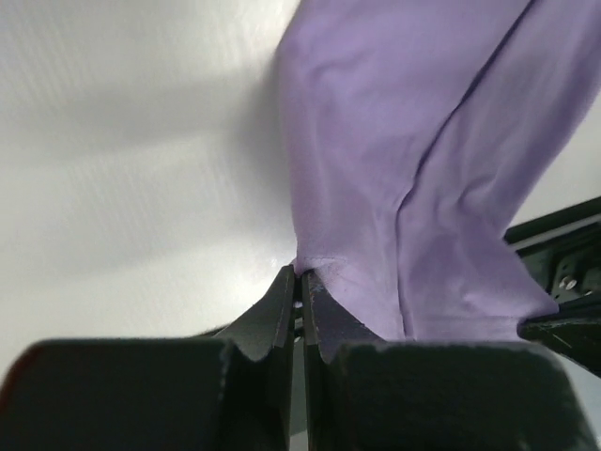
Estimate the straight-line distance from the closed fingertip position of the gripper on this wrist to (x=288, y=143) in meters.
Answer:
0.09

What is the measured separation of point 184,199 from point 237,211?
0.03 metres

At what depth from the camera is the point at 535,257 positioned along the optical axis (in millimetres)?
351

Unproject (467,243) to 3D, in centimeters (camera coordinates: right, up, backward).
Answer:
(12.8, -0.9, -28.1)

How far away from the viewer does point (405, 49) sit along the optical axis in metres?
0.21

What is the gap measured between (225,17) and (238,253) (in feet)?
0.47

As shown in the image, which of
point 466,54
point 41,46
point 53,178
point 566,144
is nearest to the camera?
point 41,46

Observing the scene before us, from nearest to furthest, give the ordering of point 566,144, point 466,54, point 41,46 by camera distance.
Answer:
point 41,46
point 466,54
point 566,144

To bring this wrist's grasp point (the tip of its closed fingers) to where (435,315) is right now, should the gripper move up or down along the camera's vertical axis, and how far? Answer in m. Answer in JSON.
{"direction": "down", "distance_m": 0.049}

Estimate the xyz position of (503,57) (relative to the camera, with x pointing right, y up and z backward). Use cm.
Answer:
(13.3, 11.3, -23.6)

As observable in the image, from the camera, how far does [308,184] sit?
0.21 m

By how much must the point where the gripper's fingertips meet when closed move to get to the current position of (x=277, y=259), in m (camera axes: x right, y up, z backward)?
(-0.014, -0.003, -0.119)

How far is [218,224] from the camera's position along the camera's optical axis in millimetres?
241

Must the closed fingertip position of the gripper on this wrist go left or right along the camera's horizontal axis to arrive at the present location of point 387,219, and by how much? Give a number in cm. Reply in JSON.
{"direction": "right", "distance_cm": 6.5}

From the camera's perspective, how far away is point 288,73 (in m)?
0.20

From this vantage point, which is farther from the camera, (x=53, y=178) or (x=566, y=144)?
(x=566, y=144)

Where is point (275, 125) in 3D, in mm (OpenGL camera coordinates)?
(-14, 63, -221)

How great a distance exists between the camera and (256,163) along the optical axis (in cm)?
22.9

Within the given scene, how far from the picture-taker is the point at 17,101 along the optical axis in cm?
17.7

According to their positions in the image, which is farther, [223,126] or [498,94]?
[498,94]

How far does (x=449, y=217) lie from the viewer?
0.920 ft

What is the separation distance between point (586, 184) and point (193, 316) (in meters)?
0.35

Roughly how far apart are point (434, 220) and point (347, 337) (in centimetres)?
22.3

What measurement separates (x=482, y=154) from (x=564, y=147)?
0.09 meters

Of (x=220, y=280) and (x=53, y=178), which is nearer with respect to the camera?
(x=53, y=178)

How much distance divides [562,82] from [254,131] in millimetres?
214

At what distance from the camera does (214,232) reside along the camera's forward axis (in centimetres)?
24.3
